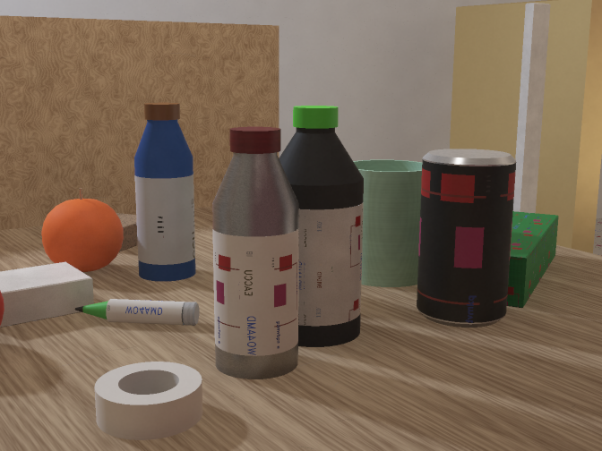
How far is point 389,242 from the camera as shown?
2.084 ft

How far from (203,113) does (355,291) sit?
68.8cm

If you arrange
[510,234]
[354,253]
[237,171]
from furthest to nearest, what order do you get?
[510,234], [354,253], [237,171]

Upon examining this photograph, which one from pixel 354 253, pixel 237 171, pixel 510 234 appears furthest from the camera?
pixel 510 234

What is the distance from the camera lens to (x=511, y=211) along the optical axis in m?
0.543

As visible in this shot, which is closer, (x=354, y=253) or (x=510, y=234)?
(x=354, y=253)

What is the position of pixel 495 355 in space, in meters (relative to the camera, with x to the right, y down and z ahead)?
(0.126, 0.085, 0.495)

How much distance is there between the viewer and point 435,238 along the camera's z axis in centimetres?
54.1

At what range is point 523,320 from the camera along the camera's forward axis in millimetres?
563

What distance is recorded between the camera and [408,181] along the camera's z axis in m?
0.626

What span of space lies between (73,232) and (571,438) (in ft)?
1.424

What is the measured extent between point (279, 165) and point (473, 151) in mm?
178

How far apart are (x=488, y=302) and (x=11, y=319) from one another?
0.340m

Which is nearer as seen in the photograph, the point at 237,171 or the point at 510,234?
the point at 237,171

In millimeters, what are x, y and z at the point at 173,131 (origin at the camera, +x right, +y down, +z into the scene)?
(-108, -80, 643)

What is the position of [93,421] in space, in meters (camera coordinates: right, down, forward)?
(-0.109, 0.104, 0.401)

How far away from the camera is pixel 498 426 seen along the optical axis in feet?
1.311

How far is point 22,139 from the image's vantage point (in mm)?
1000

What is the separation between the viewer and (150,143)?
638mm

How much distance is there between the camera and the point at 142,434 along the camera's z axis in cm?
38.2

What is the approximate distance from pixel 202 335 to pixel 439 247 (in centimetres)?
17.8

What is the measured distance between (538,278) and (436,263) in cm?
15.6
